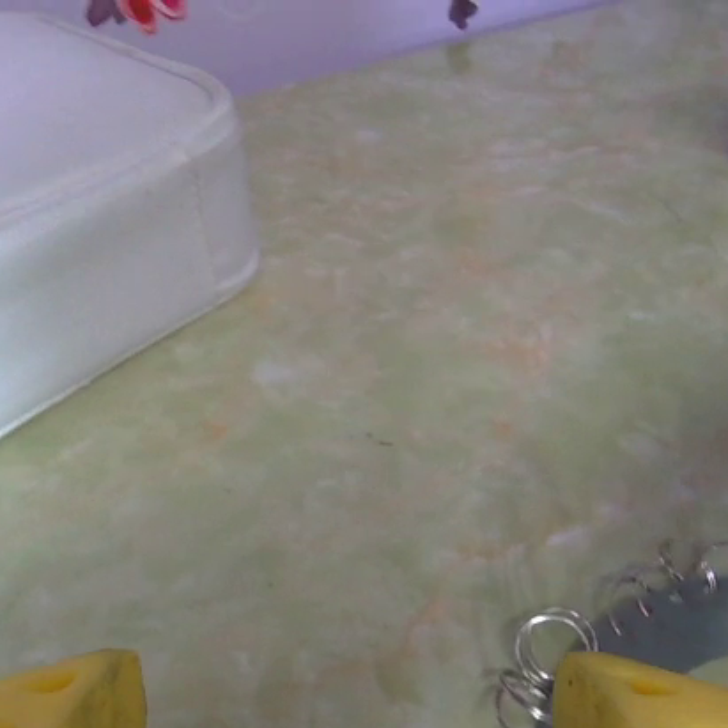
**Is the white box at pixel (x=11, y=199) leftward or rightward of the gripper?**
left

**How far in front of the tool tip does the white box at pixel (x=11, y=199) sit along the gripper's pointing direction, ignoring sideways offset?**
approximately 20.4 cm

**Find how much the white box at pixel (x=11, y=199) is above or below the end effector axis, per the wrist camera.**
up: 1.8 cm

